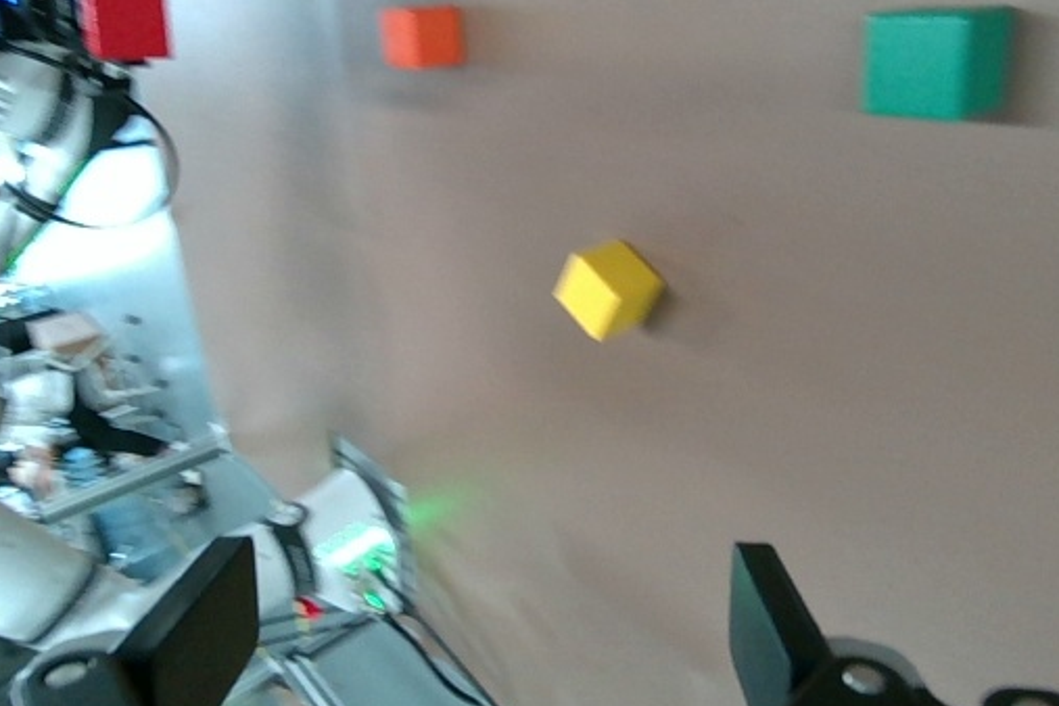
Q1. Give your best guess for how wide the green cube @ 938,63 is. [centimetres] Tell me briefly.
A1. About 6.7 cm.

Q2. The orange cube @ 422,38: how wide? [centimetres] Tell me briefly.
A2. Something like 4.9 cm.

Q3. So how long's the orange cube @ 422,38? [centimetres] Answer in a sentence.
A3. My estimate is 7.1 cm.

Q4. Which has the larger distance to the camera, the red block @ 122,17 or the green cube @ 938,63? Answer in a sentence.
A4. The red block, it's more distant.

